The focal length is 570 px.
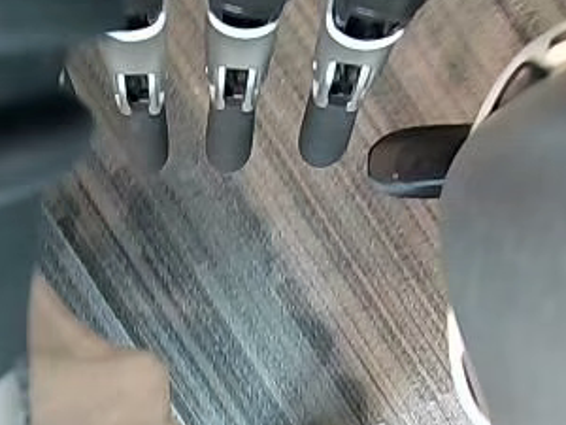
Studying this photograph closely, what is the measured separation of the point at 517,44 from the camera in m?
0.57

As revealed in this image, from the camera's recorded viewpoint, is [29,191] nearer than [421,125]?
Yes

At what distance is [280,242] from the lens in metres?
0.65

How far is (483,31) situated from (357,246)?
8.94 inches

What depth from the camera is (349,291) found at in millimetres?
641

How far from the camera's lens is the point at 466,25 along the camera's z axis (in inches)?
22.92

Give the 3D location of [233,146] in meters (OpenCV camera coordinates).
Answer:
(-0.016, -0.020, 0.181)

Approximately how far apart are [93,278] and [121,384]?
0.36 meters

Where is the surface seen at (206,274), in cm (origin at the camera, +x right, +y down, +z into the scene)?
(-9.1, 7.3, 67.1)

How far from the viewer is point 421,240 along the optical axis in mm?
619

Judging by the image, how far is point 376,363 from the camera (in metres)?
0.64

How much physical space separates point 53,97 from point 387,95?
572mm

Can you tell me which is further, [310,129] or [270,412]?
[270,412]

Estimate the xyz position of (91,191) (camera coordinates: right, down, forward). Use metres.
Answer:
(-0.238, -0.028, 0.692)

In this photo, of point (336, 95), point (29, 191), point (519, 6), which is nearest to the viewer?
point (29, 191)

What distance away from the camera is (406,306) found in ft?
2.07

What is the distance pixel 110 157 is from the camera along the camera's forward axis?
684 mm

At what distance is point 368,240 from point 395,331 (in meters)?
0.10

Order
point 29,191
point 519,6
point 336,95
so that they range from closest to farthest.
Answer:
1. point 29,191
2. point 336,95
3. point 519,6

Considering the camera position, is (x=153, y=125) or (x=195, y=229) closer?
(x=153, y=125)

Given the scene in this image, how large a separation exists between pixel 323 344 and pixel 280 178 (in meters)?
0.20

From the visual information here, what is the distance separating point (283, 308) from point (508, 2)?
36.0 centimetres

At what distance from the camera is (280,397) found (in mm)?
668
